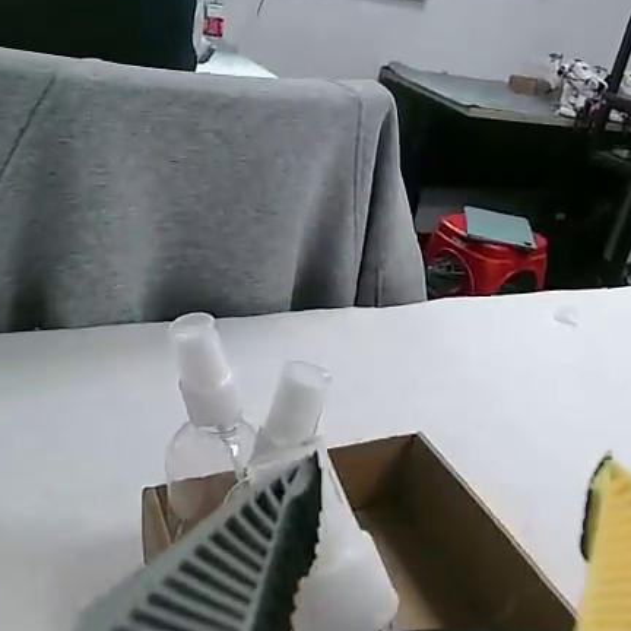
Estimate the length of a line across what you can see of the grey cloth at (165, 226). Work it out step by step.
Physical span ≈ 18.3 cm
Endpoints: (165, 70), (165, 319)
Apparent span = 319 - 70 = 249 px
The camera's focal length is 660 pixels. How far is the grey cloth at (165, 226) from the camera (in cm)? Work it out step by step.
Distance = focal length * physical span / apparent span = 660 * 18.3 / 249 = 48.5 cm
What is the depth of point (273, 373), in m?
0.473
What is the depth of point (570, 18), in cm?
223.6
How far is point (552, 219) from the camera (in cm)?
193.9
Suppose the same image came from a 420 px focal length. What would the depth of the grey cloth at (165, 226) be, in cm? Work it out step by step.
Distance = focal length * physical span / apparent span = 420 * 18.3 / 249 = 30.9 cm
